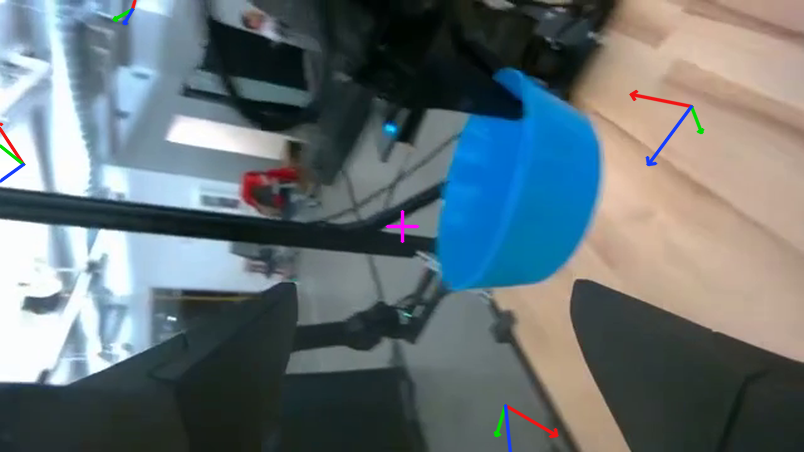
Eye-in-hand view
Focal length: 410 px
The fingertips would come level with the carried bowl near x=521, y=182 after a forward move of 3 inches.
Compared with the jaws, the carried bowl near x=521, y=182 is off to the right.
